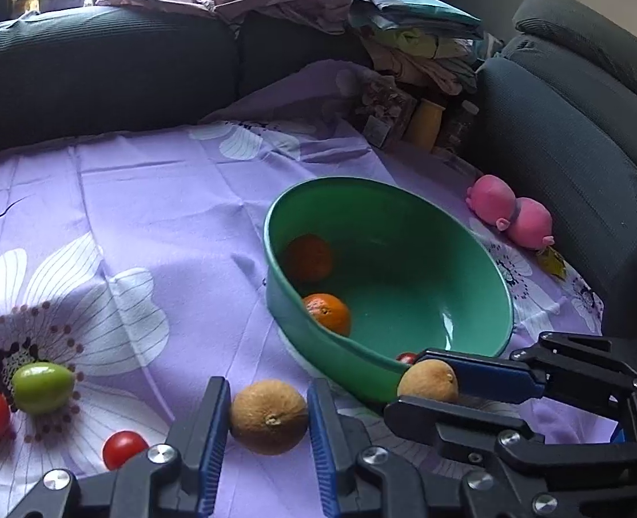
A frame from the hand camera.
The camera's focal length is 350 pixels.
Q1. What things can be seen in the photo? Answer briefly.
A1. Green bowl, oranges, brown fruits, small red fruits, green fruit, pink toy, folded fabric, grippers

Q2. How far is the point at (168,262) away from the brown fruit at (269,417), in centimetres?
A2. Best guess: 18.1 cm.

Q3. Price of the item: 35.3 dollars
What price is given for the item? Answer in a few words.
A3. 35.3 dollars

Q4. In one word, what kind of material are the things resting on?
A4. Cloth

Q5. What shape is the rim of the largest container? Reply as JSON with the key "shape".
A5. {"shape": "round"}

